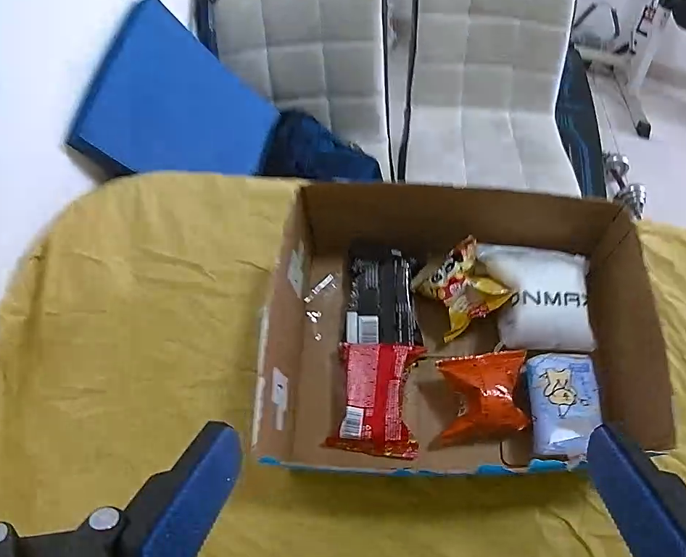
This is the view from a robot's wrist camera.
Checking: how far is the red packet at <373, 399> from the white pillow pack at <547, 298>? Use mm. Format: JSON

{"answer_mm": 188}

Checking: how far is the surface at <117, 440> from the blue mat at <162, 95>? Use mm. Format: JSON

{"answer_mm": 538}

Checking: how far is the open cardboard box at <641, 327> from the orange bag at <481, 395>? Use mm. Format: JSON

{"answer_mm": 169}

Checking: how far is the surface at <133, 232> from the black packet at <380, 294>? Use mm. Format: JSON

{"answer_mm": 342}

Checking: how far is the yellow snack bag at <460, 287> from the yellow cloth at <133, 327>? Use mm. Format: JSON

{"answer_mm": 365}

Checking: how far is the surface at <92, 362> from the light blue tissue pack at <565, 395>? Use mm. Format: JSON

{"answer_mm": 506}

